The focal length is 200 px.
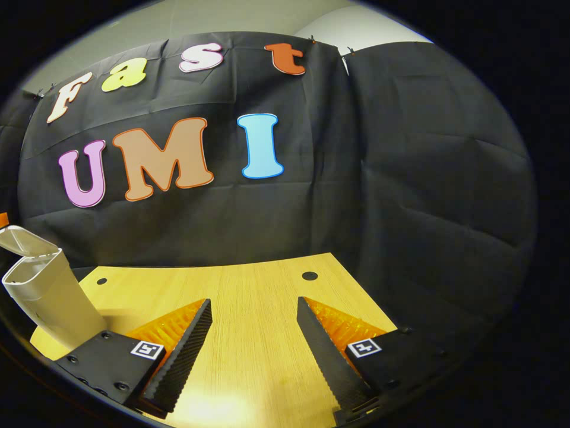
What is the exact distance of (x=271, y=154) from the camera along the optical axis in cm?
68.1

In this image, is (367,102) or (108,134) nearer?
(108,134)

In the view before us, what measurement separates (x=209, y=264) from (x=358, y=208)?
71.6 cm

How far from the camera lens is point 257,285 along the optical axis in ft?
2.020

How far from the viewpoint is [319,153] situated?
74.6 centimetres

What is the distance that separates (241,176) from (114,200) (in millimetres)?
493

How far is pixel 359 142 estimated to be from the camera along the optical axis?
2.636 feet

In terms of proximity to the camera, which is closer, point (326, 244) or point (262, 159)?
point (262, 159)

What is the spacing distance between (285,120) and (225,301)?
29.11 inches

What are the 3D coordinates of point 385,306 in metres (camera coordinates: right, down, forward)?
(0.516, 0.478, 0.764)

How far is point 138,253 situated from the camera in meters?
0.591

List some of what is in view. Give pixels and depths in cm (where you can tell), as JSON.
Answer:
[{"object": "white desktop bin", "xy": [53, 297]}, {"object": "bare wooden table", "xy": [243, 285], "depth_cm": 60.7}]

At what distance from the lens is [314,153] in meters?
0.736

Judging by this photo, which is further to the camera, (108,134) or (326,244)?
(326,244)

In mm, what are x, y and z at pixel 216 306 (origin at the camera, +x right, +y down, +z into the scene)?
(-193, 308, 491)

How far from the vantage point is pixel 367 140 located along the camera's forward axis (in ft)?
2.537

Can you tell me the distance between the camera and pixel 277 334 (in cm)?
39.8

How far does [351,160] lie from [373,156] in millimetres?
109
